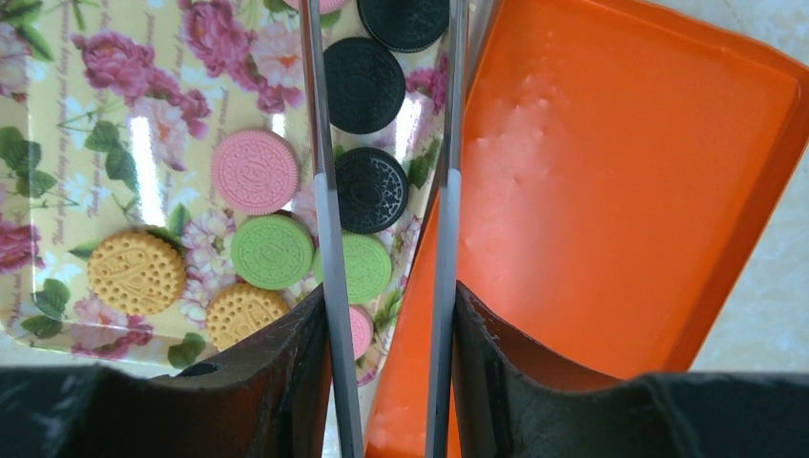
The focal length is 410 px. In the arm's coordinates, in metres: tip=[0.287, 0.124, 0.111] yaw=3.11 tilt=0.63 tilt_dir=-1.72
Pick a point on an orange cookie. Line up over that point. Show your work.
Orange cookie: at (135, 266)
Going straight down, the gripper lands at: (383, 233)
Gap right in the image: about -0.133 m
Gap up in the image: about -0.016 m
Image right, in the arm's axes = (cos(yaw), sin(yaw)) = (cos(3.11), sin(3.11)) = (-1.000, 0.032)
Image up, in the arm's axes = (-sin(yaw), cos(yaw)) = (-0.032, -1.000)
Move = gap right * image right + gap up * image up = -0.133 * (-1.000, 0.032) + (-0.016) * (-0.032, -1.000) = (0.134, 0.012) m
New position = tip + move = (0.287, 0.124) + (0.134, 0.012) = (0.421, 0.136) m
Distance to move = sqrt(0.134^2 + 0.012^2) = 0.135 m
Lined up to begin with (within 0.02 m)? 0.135 >= 0.02, so no
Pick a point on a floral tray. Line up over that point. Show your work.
Floral tray: at (135, 78)
Going straight down, the gripper lands at: (383, 233)
Gap right in the image: about -0.122 m
Gap up in the image: about 0.079 m
Image right, in the arm's axes = (cos(yaw), sin(yaw)) = (cos(3.11), sin(3.11)) = (-1.000, 0.032)
Image up, in the arm's axes = (-sin(yaw), cos(yaw)) = (-0.032, -1.000)
Move = gap right * image right + gap up * image up = -0.122 * (-1.000, 0.032) + 0.079 * (-0.032, -1.000) = (0.119, -0.083) m
New position = tip + move = (0.287, 0.124) + (0.119, -0.083) = (0.406, 0.041) m
Distance to move = sqrt(0.119^2 + (-0.083)^2) = 0.145 m
Lined up to begin with (within 0.02 m)? 0.145 >= 0.02, so no
